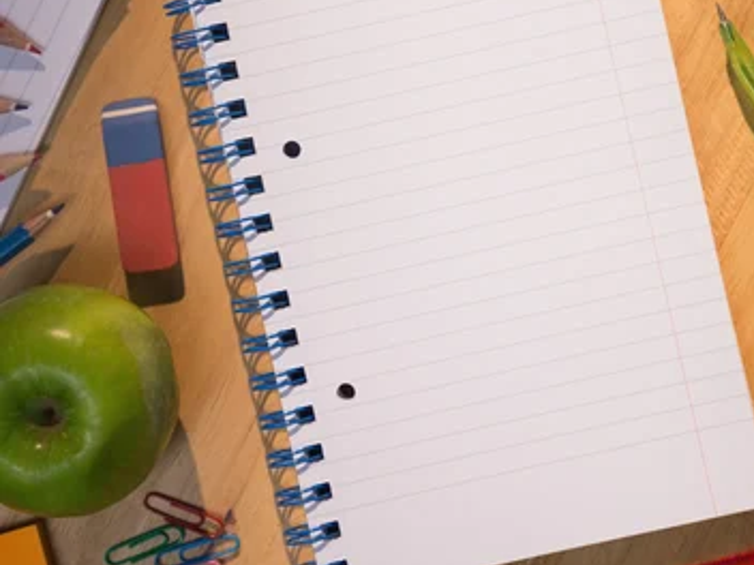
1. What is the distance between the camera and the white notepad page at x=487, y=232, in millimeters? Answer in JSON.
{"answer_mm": 586}
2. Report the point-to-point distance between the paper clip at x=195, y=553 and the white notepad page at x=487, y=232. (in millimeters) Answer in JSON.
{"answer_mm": 142}
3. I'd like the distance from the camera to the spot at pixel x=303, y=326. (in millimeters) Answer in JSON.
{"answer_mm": 588}
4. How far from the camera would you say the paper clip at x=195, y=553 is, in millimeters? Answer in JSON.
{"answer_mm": 592}
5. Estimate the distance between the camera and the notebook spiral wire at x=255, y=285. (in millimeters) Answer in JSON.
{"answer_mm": 592}
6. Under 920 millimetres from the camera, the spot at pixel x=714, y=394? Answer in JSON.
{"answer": true}
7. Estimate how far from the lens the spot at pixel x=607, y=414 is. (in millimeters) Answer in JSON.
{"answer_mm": 585}
